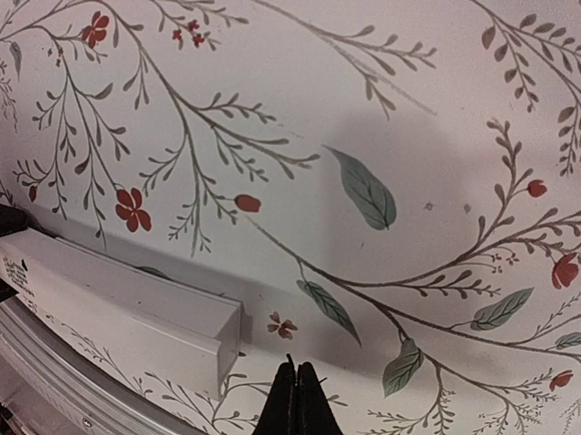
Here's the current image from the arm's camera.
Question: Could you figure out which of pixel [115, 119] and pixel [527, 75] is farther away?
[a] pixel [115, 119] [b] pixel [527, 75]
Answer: a

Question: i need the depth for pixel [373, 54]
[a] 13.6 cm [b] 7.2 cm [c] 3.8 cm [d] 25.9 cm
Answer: b

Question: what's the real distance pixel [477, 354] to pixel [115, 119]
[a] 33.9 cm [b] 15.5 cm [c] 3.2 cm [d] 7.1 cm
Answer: b

